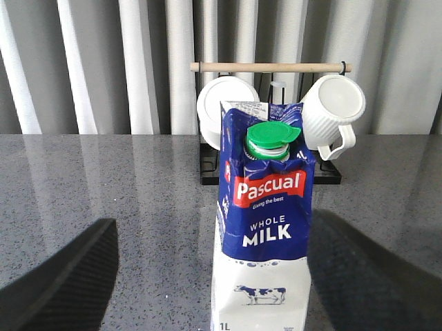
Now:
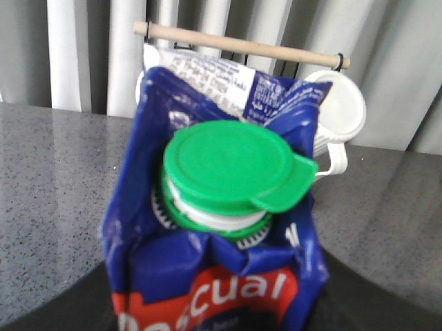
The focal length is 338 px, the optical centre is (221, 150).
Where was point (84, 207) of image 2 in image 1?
[169, 192]
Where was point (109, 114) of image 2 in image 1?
[173, 133]
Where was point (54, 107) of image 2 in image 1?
[133, 133]
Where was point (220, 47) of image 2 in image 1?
[251, 71]
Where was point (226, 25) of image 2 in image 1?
[254, 53]
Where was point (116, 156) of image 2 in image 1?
[184, 161]
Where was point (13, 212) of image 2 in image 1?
[124, 198]
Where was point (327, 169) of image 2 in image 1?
[341, 145]
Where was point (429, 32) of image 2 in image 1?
[425, 30]
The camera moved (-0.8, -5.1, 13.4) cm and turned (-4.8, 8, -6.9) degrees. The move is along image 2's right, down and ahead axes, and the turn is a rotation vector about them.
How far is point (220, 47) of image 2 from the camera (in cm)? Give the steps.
In image 1: (251, 71)
Lens distortion: small
With the camera's turn undone = (251, 71) rotated by (4.8, -8, 6.9) degrees = (215, 42)
Shift in x = 215 - 220 = -5 px, too small to triangulate
Estimated depth ~ 37.7 cm
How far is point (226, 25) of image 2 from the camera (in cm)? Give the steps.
In image 1: (254, 53)
Lens distortion: small
With the camera's turn undone = (254, 53) rotated by (4.8, -8, 6.9) degrees = (220, 24)
Shift in x = 220 - 226 = -6 px, too small to triangulate
Estimated depth ~ 49.0 cm
